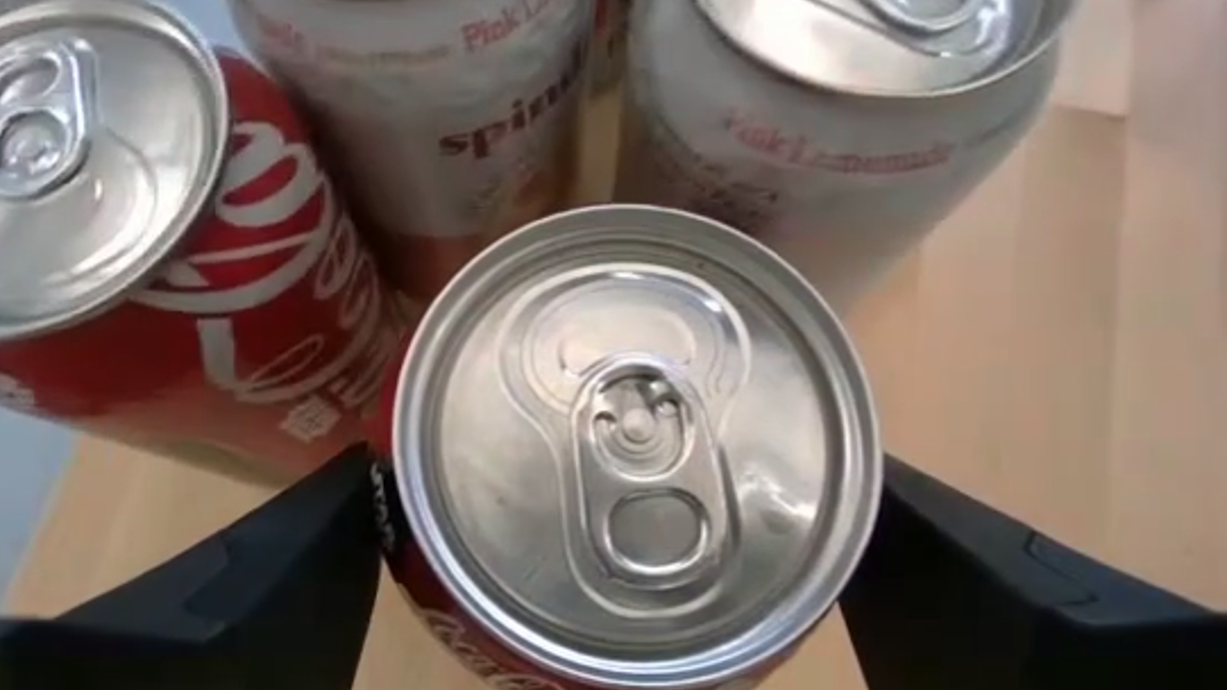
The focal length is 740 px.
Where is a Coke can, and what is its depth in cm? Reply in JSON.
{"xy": [94, 232], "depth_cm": 9.1}
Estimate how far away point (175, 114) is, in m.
0.097
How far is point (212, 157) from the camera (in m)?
0.095
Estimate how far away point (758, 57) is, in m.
0.097
